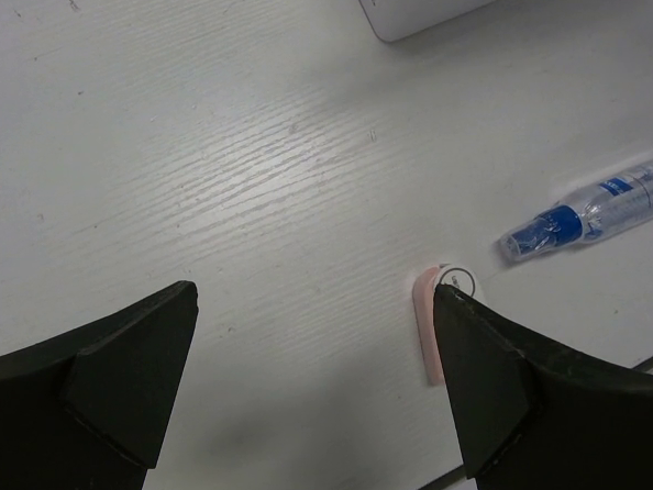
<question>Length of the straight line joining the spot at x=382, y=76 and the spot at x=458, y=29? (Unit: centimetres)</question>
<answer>6.1 cm</answer>
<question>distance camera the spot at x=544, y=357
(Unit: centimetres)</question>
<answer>8.3 cm</answer>
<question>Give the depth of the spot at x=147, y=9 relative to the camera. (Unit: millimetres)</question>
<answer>254 mm</answer>
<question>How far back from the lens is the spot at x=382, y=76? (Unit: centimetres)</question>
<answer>26.7 cm</answer>
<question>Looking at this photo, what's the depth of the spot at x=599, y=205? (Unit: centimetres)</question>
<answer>24.8 cm</answer>
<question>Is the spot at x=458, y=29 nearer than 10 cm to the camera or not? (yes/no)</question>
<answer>no</answer>
